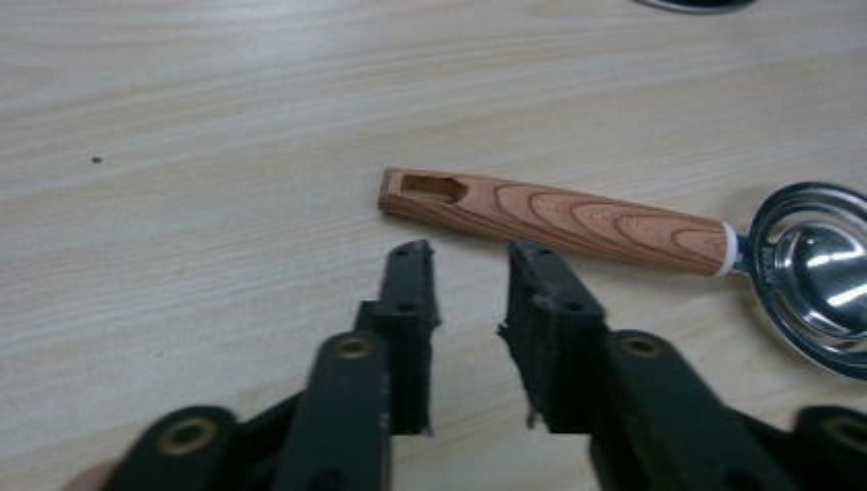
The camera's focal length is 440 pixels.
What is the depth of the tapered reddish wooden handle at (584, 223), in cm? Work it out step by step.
True span ≈ 14.5 cm
Edges: (381, 186), (735, 252)
Apparent span = √((735 − 381)² + (252 − 186)²) = 360 px
Distance from the camera = focal length × true span ÷ apparent span = 440 × 14.5 ÷ 360 = 17.7 cm
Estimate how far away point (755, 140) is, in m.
0.219
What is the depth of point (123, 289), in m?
0.150
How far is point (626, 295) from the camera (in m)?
0.182
